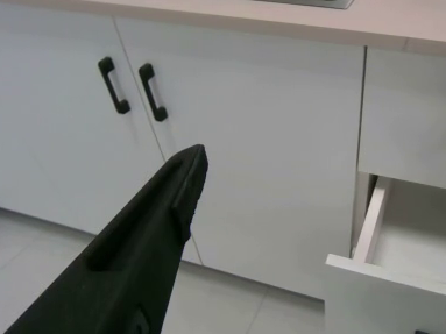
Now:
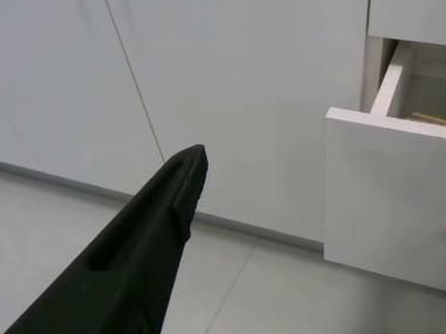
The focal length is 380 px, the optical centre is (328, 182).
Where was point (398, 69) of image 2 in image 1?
[381, 192]
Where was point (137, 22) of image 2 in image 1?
[176, 143]
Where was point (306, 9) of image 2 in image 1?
[311, 150]
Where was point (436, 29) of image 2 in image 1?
[408, 172]
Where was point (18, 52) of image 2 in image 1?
[73, 151]
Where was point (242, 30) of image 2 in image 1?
[261, 157]
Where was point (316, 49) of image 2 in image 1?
[318, 175]
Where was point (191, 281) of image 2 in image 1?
[212, 327]
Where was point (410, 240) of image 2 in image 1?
out of view
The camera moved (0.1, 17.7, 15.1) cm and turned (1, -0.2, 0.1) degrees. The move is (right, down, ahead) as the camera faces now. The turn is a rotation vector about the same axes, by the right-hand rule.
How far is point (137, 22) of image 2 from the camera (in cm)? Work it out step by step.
Match in image 1: (176, 143)
Lens distortion: small
With the camera's turn undone = (176, 143) rotated by (-1, 0.2, -0.1) degrees = (178, 150)
Shift in y = 150 − 22 = 128 px
Pixels from centre = 150 − 182 = -32 px
Depth = (focal length × move down − pixels from centre × move ahead) / shift = (380 × 17.7 − (-32) × 15.1) / 128 = (6726 − (-483.2)) / 128 = 7209.2 / 128 = 56.3 cm
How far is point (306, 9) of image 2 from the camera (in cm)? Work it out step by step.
Match in image 1: (311, 150)
Lens distortion: small
With the camera's turn undone = (311, 150) rotated by (-1, 0.2, -0.1) degrees = (312, 157)
Shift in y = 157 − 9 = 148 px
Pixels from centre = 157 − 182 = -25 px
Depth = (focal length × move down − pixels from centre × move ahead) / shift = (380 × 17.7 − (-25) × 15.1) / 148 = (6726 − (-377.5)) / 148 = 7103.5 / 148 = 48.0 cm
